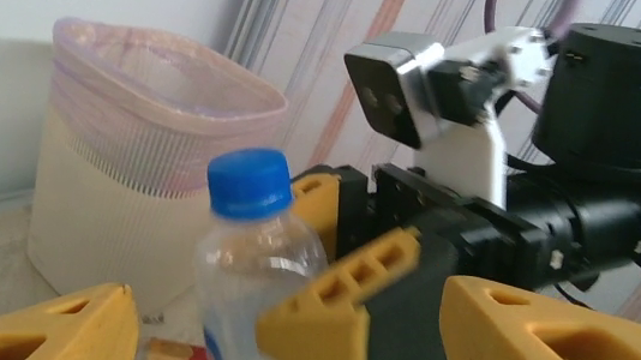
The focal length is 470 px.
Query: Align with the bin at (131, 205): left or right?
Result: Easy: left.
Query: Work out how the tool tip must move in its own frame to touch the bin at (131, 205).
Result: It's 15.7 cm left, 21.0 cm down and 32.7 cm forward in the gripper's frame.
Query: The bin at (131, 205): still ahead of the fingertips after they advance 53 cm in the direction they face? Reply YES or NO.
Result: NO
